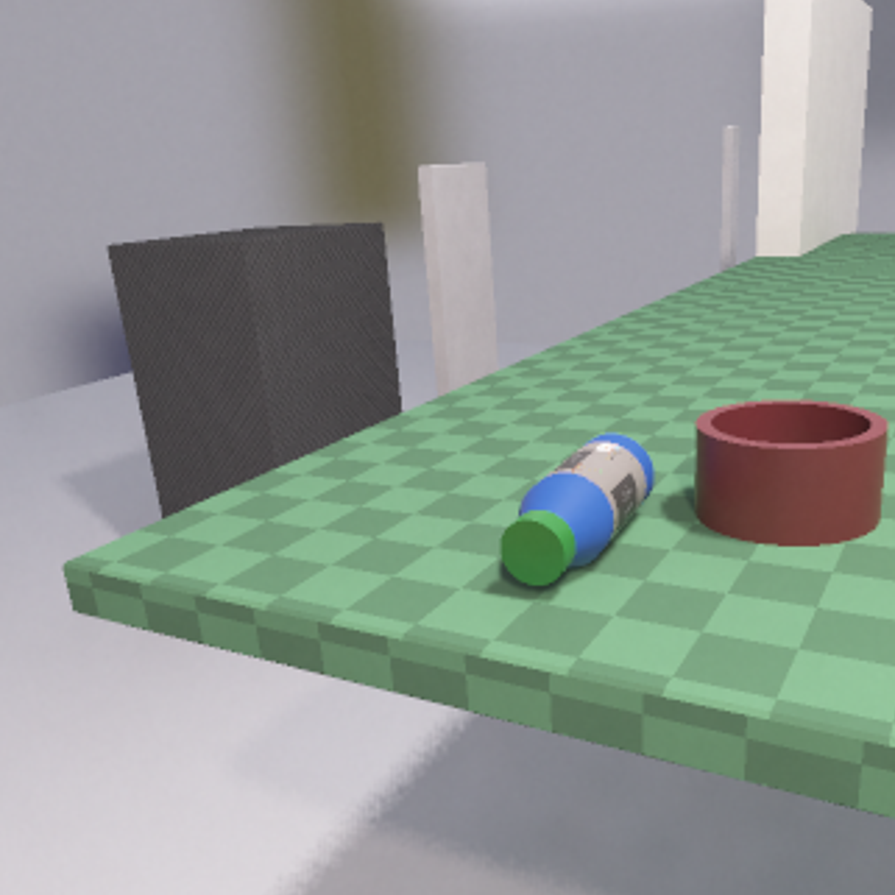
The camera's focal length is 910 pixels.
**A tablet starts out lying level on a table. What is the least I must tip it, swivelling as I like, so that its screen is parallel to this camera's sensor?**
74 degrees

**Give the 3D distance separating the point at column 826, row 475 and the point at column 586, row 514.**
11.4 centimetres

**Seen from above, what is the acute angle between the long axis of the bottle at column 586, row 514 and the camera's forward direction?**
30 degrees

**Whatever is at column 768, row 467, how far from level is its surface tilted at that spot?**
90 degrees

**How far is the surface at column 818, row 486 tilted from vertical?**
0 degrees

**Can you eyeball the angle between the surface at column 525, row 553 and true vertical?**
0 degrees

